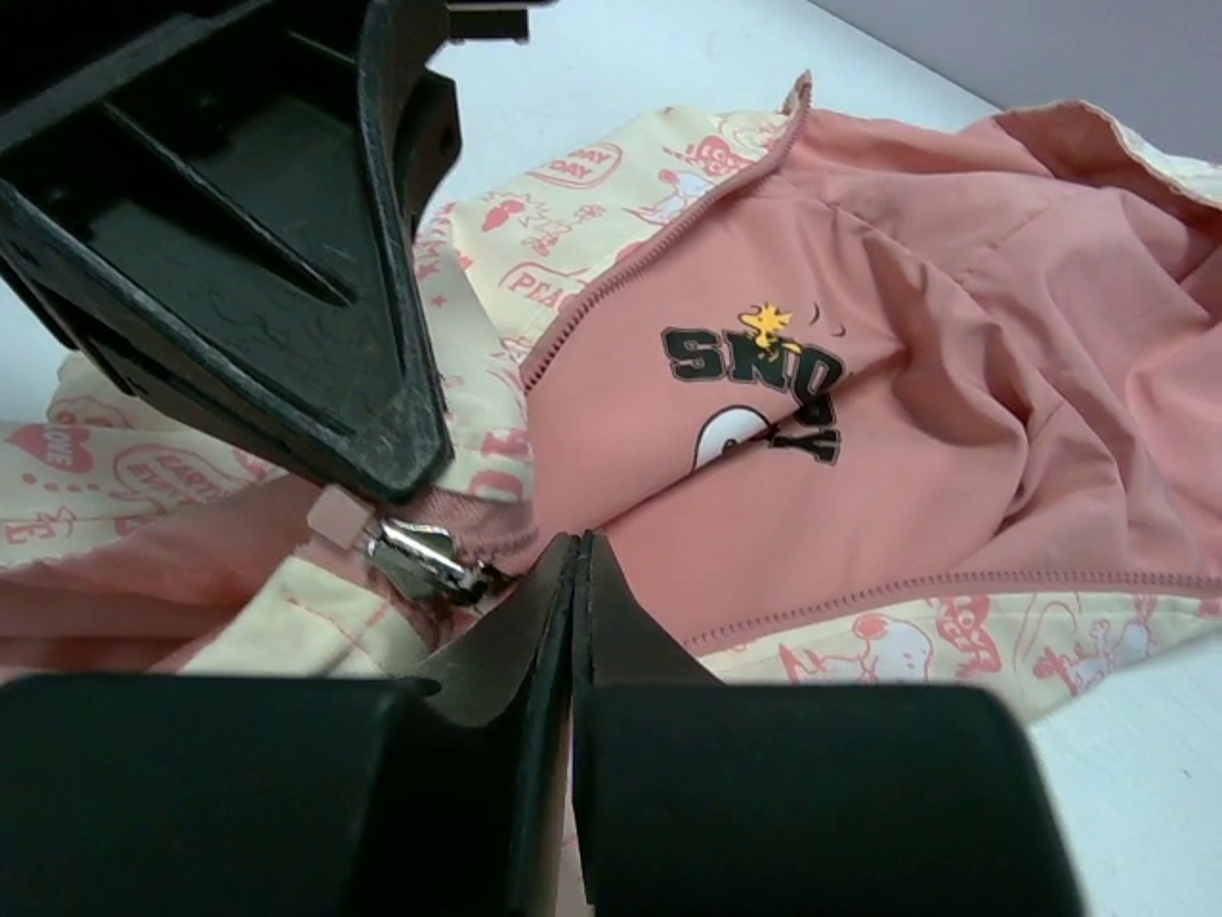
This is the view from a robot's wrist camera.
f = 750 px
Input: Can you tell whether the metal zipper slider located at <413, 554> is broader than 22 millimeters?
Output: Nope
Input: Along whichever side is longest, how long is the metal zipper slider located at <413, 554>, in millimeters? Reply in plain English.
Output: It's about 20 millimeters long.
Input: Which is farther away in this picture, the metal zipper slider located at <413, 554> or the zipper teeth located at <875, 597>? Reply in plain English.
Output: the zipper teeth
